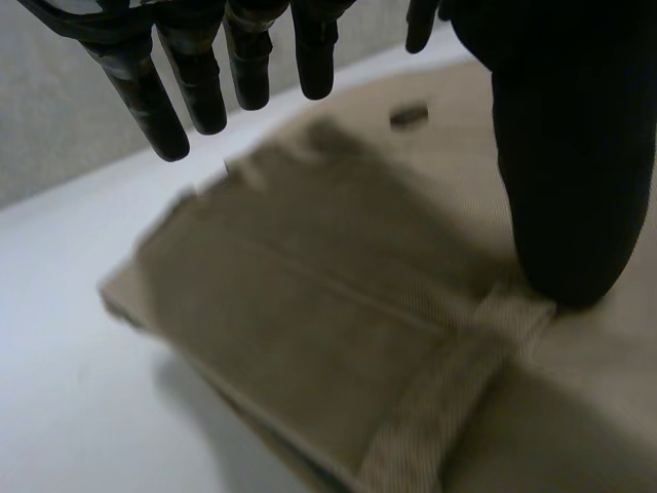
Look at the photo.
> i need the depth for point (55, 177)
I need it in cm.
That's 59.0 centimetres.
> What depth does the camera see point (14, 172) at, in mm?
Roughly 565 millimetres.
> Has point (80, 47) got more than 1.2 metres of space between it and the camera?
no
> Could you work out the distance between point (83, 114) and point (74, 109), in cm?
It's about 1.3 centimetres.
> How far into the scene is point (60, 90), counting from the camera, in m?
About 0.559 metres from the camera.
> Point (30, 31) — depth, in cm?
Approximately 52.4 centimetres.
